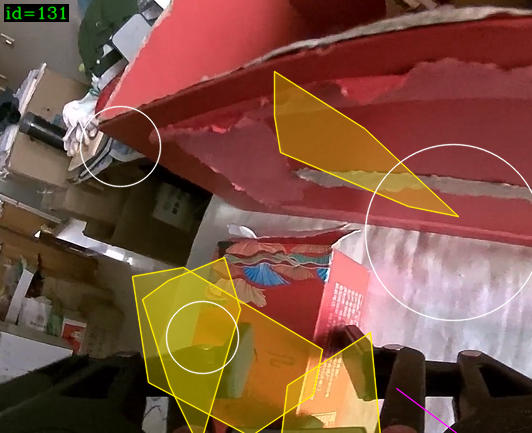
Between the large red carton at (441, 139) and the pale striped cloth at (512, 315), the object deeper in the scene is the pale striped cloth.
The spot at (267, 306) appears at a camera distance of 148 mm.
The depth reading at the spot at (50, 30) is 1054 mm.
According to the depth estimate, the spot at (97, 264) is 2519 mm from the camera.
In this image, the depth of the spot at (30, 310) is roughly 1661 mm.
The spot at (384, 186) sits 134 mm from the camera.
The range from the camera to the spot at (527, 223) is 111 mm.
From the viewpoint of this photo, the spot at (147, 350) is 1673 mm away.
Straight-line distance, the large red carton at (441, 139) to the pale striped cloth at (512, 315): 99 mm.
